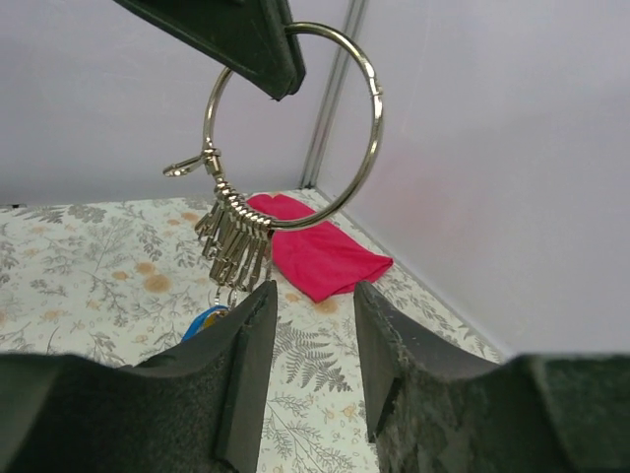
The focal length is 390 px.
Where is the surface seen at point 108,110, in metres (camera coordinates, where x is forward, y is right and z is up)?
(0.693, -0.381, 0.236)

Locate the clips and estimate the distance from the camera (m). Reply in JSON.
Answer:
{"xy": [234, 237], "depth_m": 0.173}

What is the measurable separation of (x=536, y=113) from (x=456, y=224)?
229 mm

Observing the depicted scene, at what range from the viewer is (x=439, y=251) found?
0.766 m

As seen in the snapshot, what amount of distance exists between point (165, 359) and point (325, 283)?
0.593 metres

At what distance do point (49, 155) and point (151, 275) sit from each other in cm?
31.9

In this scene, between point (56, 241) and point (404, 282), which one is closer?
point (56, 241)

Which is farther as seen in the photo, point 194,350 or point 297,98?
point 297,98

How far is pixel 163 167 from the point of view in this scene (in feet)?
2.666

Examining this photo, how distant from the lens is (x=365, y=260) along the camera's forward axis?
2.465 ft

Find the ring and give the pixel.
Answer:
(374, 118)

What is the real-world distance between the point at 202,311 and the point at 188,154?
1.351ft

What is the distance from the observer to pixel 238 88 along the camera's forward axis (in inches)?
31.70

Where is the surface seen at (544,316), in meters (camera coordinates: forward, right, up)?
(0.622, 0.369, -0.123)

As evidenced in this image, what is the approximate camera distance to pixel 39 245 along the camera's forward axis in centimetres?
57.5

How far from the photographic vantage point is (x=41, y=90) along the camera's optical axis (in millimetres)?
623

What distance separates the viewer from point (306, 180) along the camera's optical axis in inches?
41.35

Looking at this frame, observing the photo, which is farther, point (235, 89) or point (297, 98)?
point (297, 98)

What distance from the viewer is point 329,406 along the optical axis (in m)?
0.481
